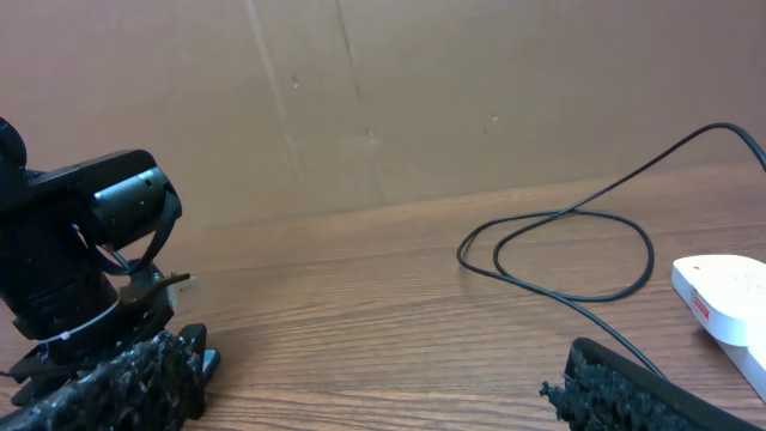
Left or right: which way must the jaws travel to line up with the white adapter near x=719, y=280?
right

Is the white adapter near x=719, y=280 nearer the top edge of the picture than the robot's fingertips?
yes

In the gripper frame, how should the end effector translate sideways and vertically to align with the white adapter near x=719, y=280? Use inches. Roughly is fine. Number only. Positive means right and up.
(10, -4)

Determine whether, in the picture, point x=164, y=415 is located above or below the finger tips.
below

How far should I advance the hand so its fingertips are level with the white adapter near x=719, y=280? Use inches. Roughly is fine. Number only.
7

